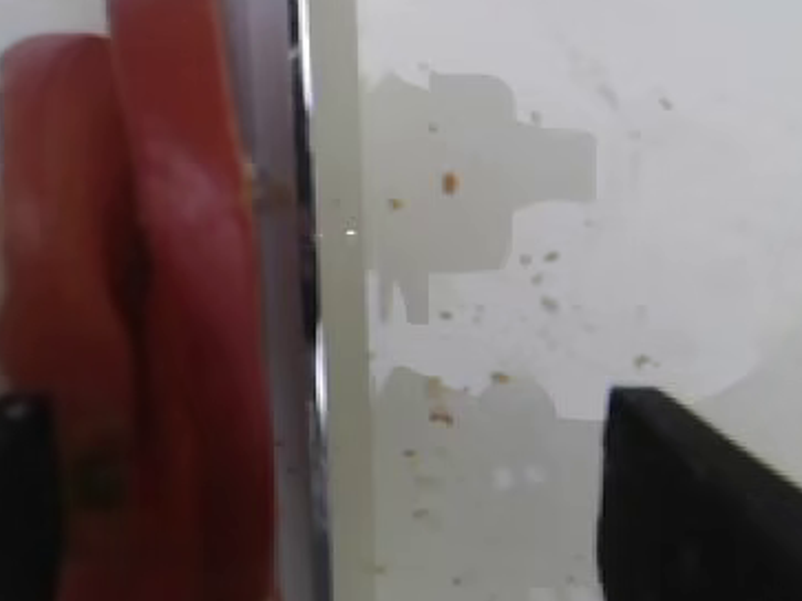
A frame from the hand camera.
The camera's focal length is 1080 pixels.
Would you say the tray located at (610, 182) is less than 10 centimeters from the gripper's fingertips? Yes.
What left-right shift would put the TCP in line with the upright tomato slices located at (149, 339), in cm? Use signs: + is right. -2.0
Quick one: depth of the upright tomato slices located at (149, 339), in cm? 11.8
